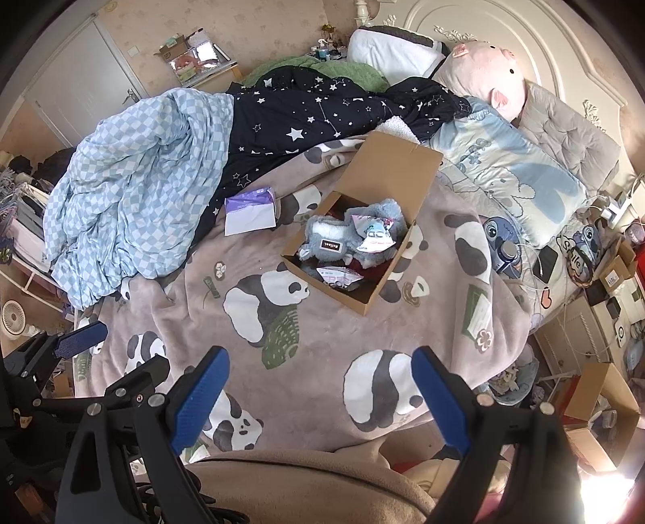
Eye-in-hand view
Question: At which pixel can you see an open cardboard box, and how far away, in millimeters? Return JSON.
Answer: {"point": [397, 169], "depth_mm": 614}

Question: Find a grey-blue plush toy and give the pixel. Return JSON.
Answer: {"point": [327, 238]}

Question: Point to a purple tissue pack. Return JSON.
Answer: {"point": [252, 208]}

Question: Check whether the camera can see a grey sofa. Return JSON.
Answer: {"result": false}

